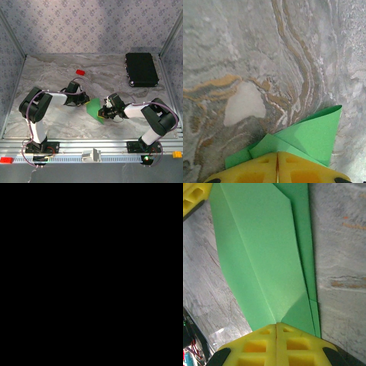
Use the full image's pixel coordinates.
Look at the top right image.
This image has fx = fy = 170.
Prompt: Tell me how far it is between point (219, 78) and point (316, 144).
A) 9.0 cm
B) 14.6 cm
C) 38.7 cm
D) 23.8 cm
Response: A) 9.0 cm

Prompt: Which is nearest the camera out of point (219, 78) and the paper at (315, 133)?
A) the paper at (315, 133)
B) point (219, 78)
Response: B) point (219, 78)

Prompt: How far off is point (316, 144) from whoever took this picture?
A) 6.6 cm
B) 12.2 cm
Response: B) 12.2 cm

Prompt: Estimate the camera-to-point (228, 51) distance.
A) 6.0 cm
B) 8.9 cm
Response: A) 6.0 cm

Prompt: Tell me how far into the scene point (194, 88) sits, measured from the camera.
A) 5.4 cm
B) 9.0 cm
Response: A) 5.4 cm

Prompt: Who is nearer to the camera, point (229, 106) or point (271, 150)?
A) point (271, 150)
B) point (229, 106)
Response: B) point (229, 106)

